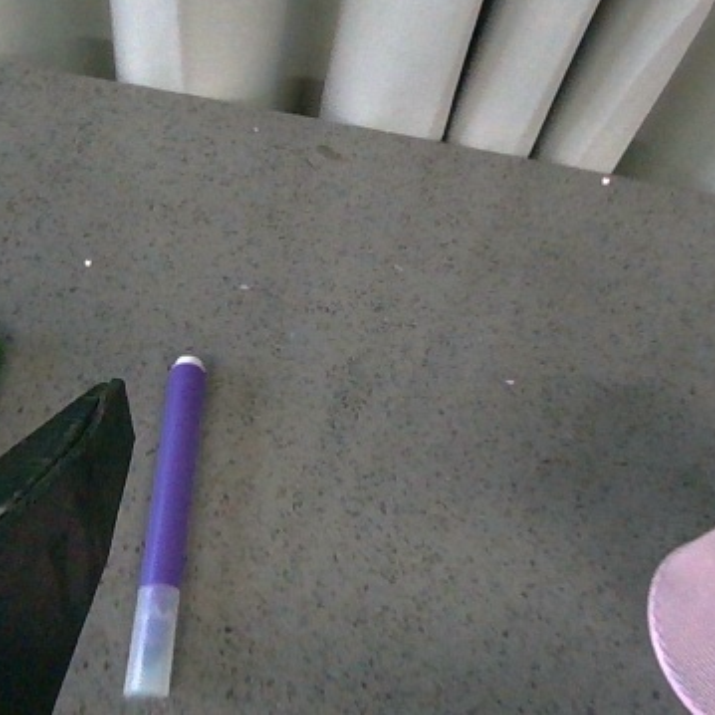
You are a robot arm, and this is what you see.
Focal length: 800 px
Prompt: In the approach direction, what's the distance between the fingertips and the purple pen near (166, 514)?
A. 26 centimeters
B. 48 centimeters
C. 14 centimeters
D. 8 centimeters
Response: C. 14 centimeters

Prompt: My fingers vs the purple pen near (166, 514): how far apart, left to right?
A. left 9 centimeters
B. right 9 centimeters
Response: A. left 9 centimeters

